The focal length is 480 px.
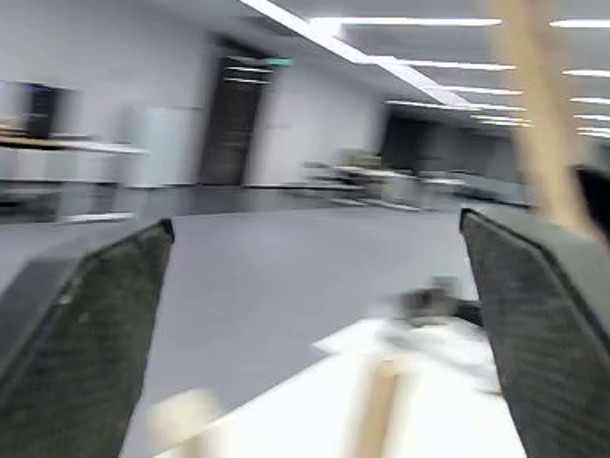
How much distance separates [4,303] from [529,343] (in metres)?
0.073

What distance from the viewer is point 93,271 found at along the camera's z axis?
0.068 m

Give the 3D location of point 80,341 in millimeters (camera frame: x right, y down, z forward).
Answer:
(-30, 15, 65)

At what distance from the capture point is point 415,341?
36.68 inches

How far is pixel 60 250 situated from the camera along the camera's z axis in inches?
2.81

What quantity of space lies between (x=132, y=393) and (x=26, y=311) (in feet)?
0.089

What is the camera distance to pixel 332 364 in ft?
2.898

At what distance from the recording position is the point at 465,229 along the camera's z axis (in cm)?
9.7

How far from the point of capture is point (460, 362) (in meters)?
0.882

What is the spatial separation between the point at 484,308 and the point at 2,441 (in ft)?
0.248

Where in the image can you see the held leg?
(522,37)

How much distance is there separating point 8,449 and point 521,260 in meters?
0.070

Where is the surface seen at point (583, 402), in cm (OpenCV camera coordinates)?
(3.5, 2.2, 6.2)

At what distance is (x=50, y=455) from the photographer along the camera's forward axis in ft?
0.192

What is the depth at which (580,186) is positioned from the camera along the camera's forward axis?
258 millimetres
